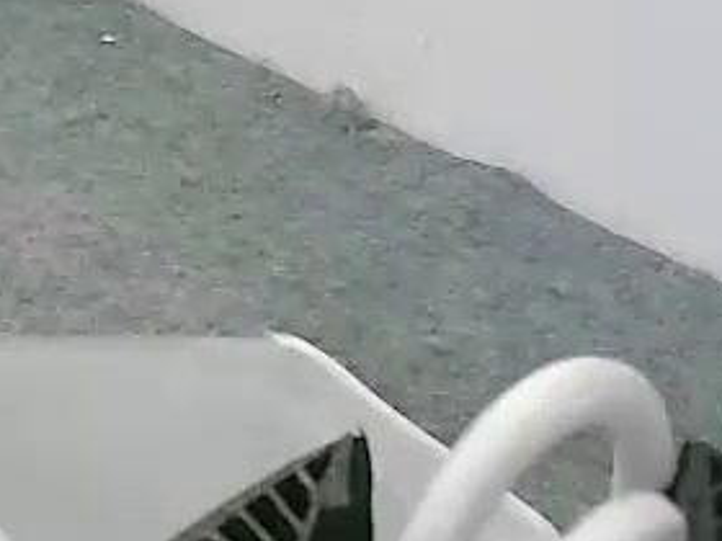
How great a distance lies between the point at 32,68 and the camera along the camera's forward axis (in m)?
0.599

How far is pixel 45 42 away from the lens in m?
0.619

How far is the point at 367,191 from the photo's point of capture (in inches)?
21.48

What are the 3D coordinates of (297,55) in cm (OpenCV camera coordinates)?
(-3.3, -11.5, 62.0)

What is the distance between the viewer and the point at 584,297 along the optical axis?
0.500 meters

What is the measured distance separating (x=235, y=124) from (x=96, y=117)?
0.065 m

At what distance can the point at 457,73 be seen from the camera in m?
0.559

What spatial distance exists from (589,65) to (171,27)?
0.828 ft

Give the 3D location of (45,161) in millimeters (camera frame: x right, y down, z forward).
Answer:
(-140, -49, 534)

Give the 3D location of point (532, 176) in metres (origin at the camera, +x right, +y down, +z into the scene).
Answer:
(0.084, -0.046, 0.564)

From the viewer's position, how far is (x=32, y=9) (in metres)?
0.648

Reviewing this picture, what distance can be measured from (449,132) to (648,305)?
0.471 ft

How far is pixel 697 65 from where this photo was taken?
0.480 metres

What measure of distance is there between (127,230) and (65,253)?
0.029 metres

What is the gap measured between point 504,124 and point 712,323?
14.1 cm

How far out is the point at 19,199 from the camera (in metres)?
0.507

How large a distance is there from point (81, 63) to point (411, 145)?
6.86 inches

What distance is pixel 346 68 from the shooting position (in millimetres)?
603
